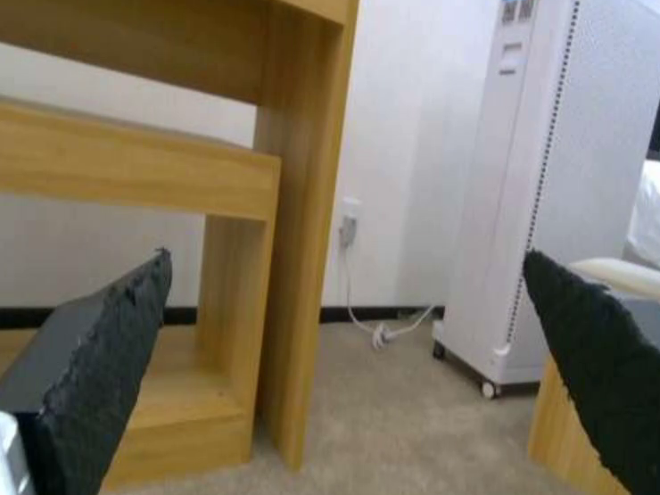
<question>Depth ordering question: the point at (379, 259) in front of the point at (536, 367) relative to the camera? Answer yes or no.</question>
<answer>no</answer>
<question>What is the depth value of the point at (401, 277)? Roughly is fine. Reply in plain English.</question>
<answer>Depth: 2.0 m.</answer>
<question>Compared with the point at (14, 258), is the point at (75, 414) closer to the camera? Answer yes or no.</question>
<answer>yes</answer>
